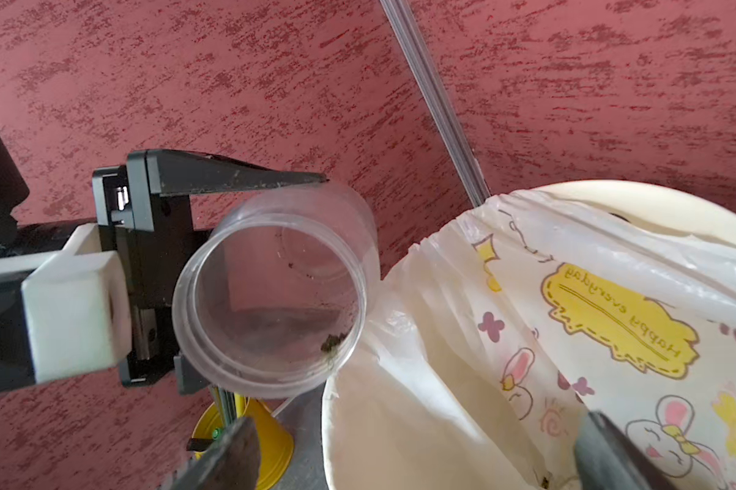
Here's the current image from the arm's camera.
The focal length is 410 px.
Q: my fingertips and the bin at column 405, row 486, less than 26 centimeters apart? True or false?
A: True
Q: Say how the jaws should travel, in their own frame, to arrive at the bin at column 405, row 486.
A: 0.6 centimeters left, 17.4 centimeters down, 9.7 centimeters forward
